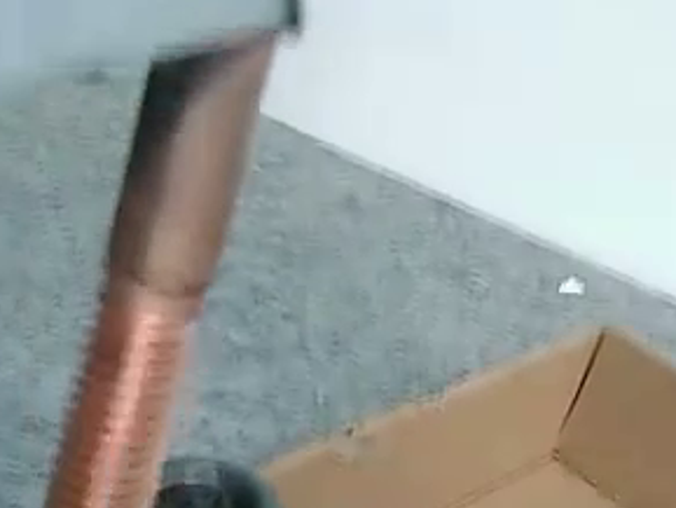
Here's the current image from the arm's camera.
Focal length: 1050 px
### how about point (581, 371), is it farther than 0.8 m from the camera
Nope.

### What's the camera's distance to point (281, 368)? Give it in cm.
The camera is 36.9 cm from point (281, 368).

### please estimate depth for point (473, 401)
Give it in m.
Around 0.295 m.

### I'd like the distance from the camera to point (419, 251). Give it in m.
It's roughly 0.464 m from the lens.

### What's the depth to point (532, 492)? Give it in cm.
Point (532, 492) sits about 33.1 cm away.

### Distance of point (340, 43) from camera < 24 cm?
Nope.

